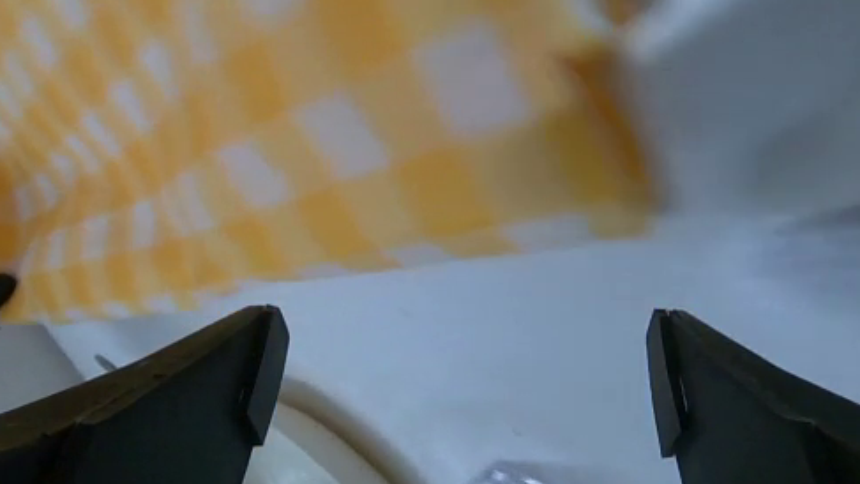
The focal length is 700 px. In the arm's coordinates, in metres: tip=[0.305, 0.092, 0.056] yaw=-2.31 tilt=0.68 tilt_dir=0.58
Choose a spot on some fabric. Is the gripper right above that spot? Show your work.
Fabric: at (225, 50)
Going straight down, the gripper lands at: (570, 227)
Gap right in the picture ≈ -0.141 m
Gap up in the picture ≈ 0.005 m
Picture right, in the arm's axes = (cos(yaw), sin(yaw)) = (cos(-2.31), sin(-2.31)) = (-0.674, -0.739)
Picture up, in the arm's axes = (-sin(yaw), cos(yaw)) = (0.739, -0.674)
Move = gap right × picture right + gap up × picture up = -0.141 × (-0.674, -0.739) + 0.005 × (0.739, -0.674) = (0.099, 0.101) m
New position = tip + move = (0.305, 0.092) + (0.099, 0.101) = (0.404, 0.193) m
Length of the move = √(0.099² + 0.101²) = 0.141 m
Lined up (within 0.02 m)? 0.141 ≥ 0.02, so no
